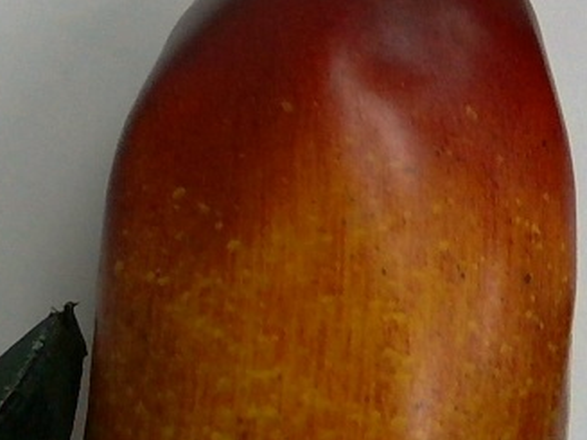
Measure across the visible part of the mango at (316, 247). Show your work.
Actual size ≈ 5.5 cm
Endpoints: (104, 234), (576, 263)
Apparent size = √((576 − 104)² + (263 − 234)²) = 473 px
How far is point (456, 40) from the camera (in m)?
0.079
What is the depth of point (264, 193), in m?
0.071
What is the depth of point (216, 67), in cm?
8.0
